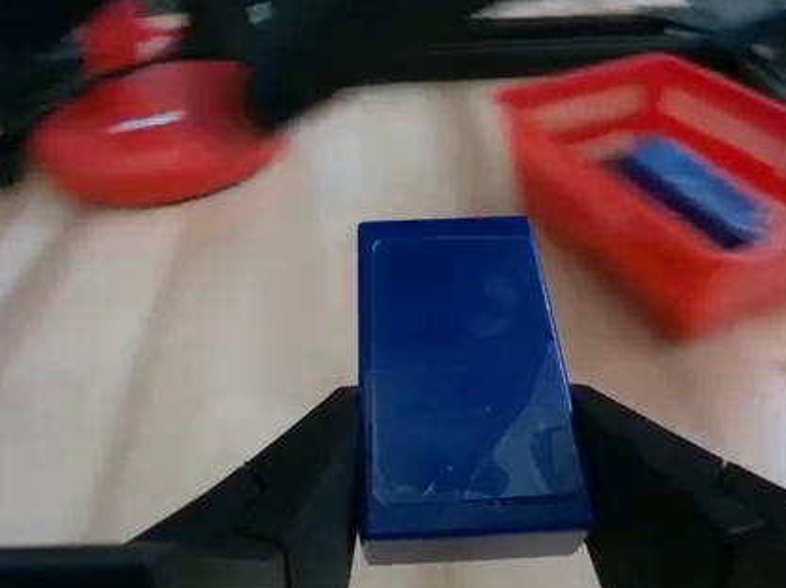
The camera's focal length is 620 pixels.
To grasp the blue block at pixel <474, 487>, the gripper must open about 3.2 cm.
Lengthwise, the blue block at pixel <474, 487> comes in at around 6.0 cm.
